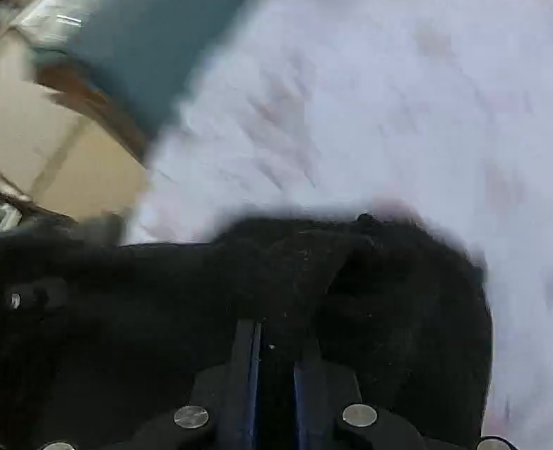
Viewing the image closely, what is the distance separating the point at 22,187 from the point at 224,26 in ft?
6.664

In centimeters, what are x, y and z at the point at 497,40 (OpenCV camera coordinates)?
(22.1, -18.4, 36.5)

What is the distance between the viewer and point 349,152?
0.380 metres

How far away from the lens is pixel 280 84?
0.495 m

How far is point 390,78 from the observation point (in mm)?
411

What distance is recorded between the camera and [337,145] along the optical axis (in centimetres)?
39.2

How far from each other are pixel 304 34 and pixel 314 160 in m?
0.250

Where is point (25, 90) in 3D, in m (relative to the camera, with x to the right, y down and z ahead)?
(-1.471, -0.782, 2.146)

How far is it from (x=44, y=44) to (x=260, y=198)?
0.320m

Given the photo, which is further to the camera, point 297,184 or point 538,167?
point 297,184

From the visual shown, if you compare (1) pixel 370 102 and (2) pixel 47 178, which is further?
(2) pixel 47 178

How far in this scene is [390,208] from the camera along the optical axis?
12.74 inches

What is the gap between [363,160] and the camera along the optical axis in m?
0.367

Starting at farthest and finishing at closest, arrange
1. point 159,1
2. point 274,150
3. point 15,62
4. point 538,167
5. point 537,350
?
1. point 15,62
2. point 159,1
3. point 274,150
4. point 538,167
5. point 537,350

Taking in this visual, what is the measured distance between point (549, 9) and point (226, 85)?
40.0 cm

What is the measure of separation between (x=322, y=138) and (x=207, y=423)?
1.173 ft

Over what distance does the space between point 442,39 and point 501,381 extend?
0.352 meters

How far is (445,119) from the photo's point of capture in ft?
1.130

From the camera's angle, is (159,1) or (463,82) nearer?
(463,82)

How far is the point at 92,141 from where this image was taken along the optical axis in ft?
7.617

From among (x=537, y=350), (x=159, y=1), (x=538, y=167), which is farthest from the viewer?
(x=159, y=1)

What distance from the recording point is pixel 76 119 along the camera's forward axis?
244.6 cm

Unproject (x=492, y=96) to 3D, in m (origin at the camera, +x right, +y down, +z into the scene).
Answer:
(0.187, -0.111, 0.330)
